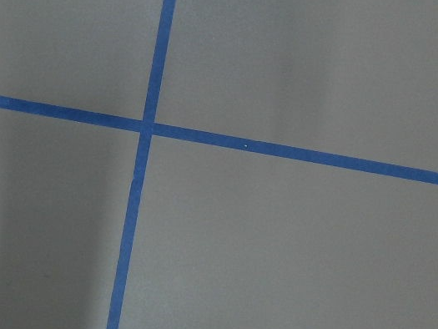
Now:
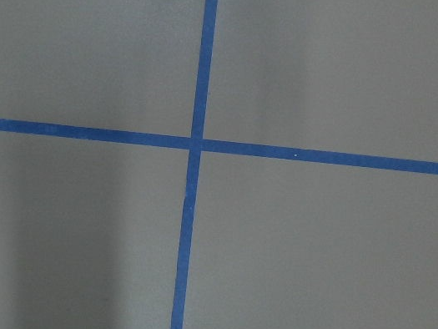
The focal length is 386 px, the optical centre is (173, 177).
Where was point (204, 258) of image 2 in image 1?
[148, 242]
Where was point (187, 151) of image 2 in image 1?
[138, 134]
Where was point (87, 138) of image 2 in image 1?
[38, 113]
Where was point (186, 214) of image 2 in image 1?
[133, 196]
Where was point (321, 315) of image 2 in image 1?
[260, 306]
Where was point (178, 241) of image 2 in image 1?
[123, 223]
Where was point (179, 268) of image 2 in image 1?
[122, 250]
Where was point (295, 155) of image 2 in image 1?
[245, 146]
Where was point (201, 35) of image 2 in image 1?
[159, 18]
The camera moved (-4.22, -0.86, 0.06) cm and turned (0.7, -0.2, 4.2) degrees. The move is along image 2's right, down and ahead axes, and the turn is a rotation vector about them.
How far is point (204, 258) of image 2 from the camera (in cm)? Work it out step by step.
Same point in image 1: (148, 242)
Lens distortion: small
Corrected for the turn = (148, 242) rotated by (-0.7, 0.2, -4.2) degrees = (154, 248)
Shift in x = 154 - 204 = -50 px
Pixels from centre = 154 - 173 = -19 px
Depth = (focal length * move right - pixels from centre * move ahead) / shift = (386 * (-4.22) - (-19) * 0.06) / (-50) = (-1628.92 - (-1.14)) / (-50) = -1627.78 / (-50) = 32.6 cm
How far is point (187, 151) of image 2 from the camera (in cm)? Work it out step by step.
Same point in image 1: (138, 134)
Lens distortion: small
Corrected for the turn = (138, 134) rotated by (-0.7, 0.2, -4.2) degrees = (137, 141)
Shift in x = 137 - 187 = -50 px
Pixels from centre = 137 - 173 = -36 px
Depth = (focal length * move right - pixels from centre * move ahead) / shift = (386 * (-4.22) - (-36) * 0.06) / (-50) = (-1628.92 - (-2.16)) / (-50) = -1626.76 / (-50) = 32.5 cm
